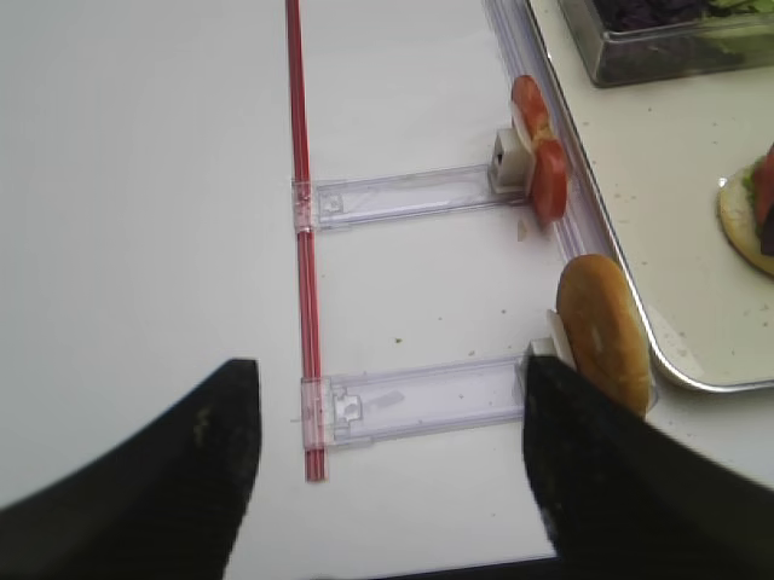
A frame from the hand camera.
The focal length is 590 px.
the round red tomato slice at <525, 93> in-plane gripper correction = 84 mm to the right and 34 mm up.
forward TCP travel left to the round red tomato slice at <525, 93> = 267 mm.
